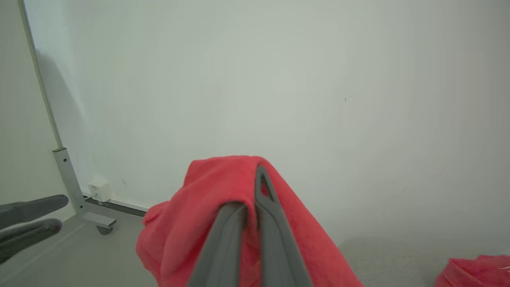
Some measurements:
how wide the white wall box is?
9.7 centimetres

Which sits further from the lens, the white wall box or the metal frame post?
The white wall box

